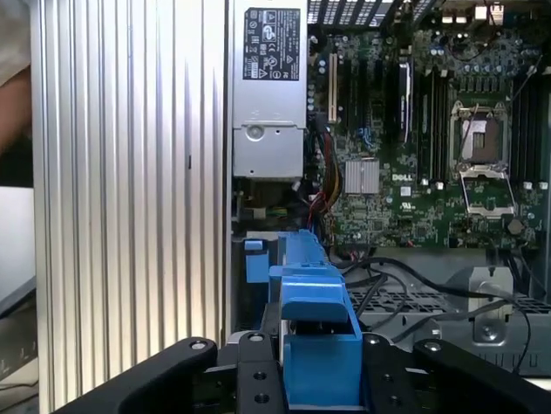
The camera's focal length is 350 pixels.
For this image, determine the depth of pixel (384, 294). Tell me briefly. Relative to the camera, pixel (384, 294) sits at a depth of 0.456 meters.
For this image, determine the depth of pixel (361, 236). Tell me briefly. Relative to the camera, pixel (361, 236) sits at a depth of 0.461 meters.
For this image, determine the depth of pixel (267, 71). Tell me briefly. Relative to the camera, pixel (267, 71) sits at a depth of 0.310 meters.
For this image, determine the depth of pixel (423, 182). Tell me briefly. Relative to the camera, pixel (423, 182) sits at a depth of 0.442 meters.
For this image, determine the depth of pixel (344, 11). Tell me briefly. Relative to the camera, pixel (344, 11) sits at a depth of 0.414 meters.
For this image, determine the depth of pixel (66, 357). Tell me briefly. Relative to the camera, pixel (66, 357) sits at a depth of 0.471 meters.
